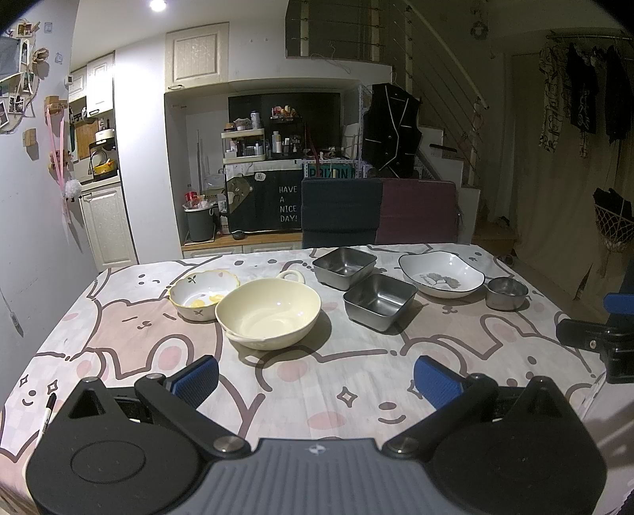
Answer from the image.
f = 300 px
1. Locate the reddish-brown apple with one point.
Not visible
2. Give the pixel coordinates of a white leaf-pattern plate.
440,275
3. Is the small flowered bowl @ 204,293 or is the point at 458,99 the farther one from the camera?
The point at 458,99
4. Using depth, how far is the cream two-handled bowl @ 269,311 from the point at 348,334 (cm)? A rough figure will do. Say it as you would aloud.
Sixteen centimetres
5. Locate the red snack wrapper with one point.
No red snack wrapper in view
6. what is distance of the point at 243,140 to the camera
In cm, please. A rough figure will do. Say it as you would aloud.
Two hundred three centimetres
